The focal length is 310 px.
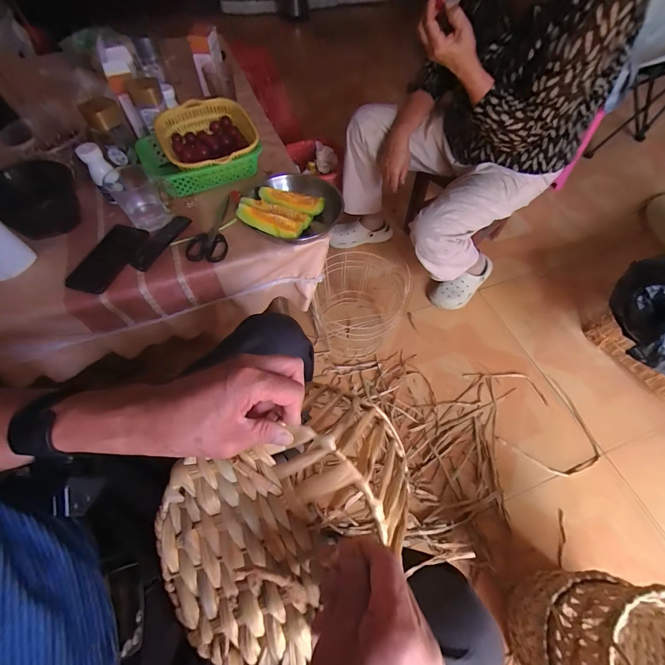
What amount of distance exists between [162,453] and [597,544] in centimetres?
97.0

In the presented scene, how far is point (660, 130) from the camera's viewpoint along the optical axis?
1467 millimetres

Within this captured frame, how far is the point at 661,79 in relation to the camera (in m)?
1.39

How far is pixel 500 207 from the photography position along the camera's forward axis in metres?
0.79

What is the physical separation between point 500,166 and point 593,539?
3.004 ft

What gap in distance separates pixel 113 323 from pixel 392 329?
28.22 inches

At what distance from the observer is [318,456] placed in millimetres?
286

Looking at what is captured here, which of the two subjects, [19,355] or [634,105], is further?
[634,105]

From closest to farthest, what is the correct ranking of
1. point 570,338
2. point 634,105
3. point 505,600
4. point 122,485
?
point 122,485 → point 505,600 → point 570,338 → point 634,105

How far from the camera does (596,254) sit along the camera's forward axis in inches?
47.61

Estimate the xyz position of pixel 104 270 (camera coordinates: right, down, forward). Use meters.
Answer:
(-0.429, -0.116, 0.587)

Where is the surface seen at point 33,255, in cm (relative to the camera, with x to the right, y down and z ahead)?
(-54.5, -14.0, 56.9)

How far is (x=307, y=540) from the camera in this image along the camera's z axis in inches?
10.98

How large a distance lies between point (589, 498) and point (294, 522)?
870mm

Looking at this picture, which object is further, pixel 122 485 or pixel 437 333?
pixel 437 333

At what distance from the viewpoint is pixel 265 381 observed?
254 mm

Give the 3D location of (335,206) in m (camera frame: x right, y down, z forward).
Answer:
(0.005, -0.253, 0.628)

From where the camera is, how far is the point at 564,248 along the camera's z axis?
47.79 inches

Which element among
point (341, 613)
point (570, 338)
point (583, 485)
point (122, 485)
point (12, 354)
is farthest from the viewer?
point (570, 338)

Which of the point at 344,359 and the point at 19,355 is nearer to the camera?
the point at 19,355

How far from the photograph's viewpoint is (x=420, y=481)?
31.26 inches

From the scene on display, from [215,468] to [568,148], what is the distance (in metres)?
0.99

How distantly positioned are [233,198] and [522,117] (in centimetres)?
63.8
